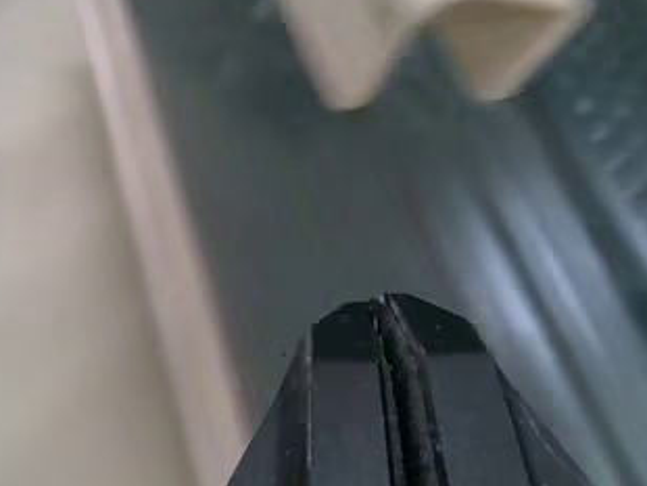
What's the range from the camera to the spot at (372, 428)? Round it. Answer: 0.07 metres
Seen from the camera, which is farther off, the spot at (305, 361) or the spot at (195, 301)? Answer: The spot at (195, 301)
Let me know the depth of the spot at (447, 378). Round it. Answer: 0.07 metres
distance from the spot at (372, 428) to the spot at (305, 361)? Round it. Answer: 0.01 metres
